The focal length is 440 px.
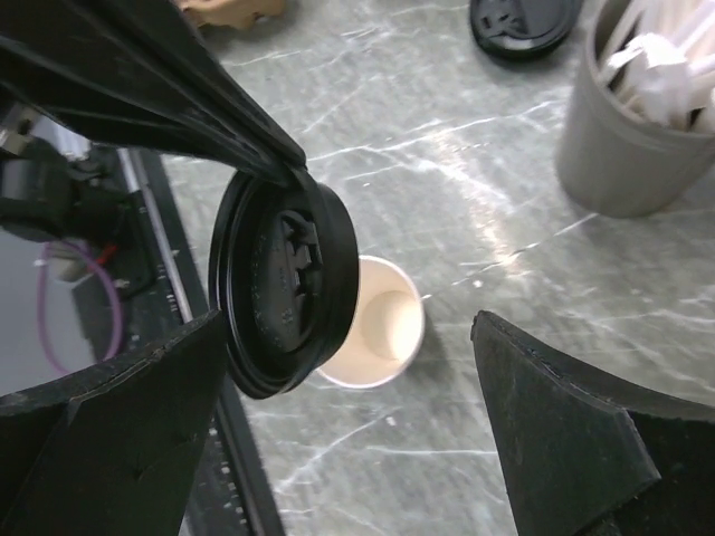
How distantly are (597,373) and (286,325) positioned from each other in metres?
0.112

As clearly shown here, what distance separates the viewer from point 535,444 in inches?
3.73

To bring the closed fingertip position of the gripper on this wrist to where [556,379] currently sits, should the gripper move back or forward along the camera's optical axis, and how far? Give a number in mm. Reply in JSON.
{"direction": "back", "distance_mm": 62}

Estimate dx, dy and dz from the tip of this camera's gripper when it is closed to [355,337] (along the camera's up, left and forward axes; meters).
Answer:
(-0.049, 0.004, 0.258)

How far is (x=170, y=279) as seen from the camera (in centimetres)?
48.5

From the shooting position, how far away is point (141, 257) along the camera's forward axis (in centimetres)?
49.3

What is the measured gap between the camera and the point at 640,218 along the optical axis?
35.2 centimetres

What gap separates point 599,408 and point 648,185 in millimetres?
271

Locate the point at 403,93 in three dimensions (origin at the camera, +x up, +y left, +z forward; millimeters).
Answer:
(170, -37, 433)

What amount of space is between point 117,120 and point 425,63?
34.6 cm

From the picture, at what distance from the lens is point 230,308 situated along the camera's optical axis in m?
0.185

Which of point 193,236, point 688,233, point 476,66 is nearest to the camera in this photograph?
point 688,233

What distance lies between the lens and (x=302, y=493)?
40.1 centimetres

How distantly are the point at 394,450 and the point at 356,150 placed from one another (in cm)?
28.5

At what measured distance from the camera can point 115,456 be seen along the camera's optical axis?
82mm

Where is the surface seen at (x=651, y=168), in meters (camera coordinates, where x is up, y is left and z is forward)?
(0.057, -0.168, 0.256)

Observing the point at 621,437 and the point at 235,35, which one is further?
the point at 235,35

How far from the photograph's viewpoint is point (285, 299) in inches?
6.78

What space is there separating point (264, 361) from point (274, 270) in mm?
36

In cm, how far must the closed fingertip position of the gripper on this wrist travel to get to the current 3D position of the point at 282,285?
3.9

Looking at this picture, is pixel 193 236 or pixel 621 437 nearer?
pixel 621 437

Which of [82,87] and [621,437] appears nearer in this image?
[621,437]

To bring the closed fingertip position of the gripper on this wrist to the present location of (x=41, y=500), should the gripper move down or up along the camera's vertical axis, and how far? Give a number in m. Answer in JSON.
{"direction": "down", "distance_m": 0.017}

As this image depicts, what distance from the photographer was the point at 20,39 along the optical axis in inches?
3.92

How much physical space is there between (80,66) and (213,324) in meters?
0.077

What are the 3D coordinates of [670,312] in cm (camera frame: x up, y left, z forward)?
(-3.6, -23.5, 33.6)

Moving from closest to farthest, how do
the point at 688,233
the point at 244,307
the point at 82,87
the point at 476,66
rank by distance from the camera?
the point at 82,87 → the point at 244,307 → the point at 688,233 → the point at 476,66
